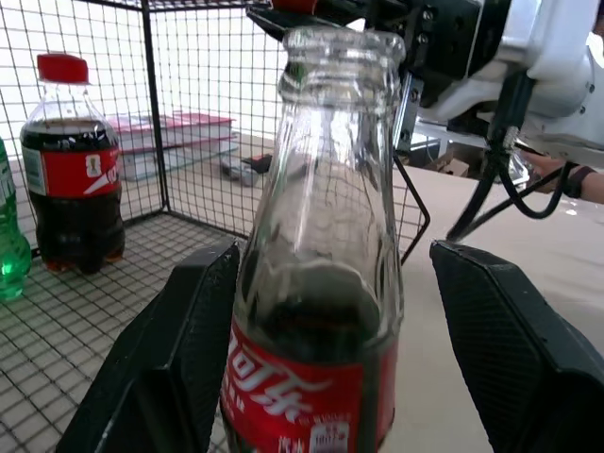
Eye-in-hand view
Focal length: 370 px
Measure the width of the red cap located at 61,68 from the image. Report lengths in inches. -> around 0.8 in
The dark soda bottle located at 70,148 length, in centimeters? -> around 15.7 cm
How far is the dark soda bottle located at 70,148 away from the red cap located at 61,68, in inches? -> around 2.1 in
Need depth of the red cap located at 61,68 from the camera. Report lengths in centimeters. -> around 24.2 cm
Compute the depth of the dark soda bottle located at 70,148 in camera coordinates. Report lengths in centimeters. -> around 26.2 cm
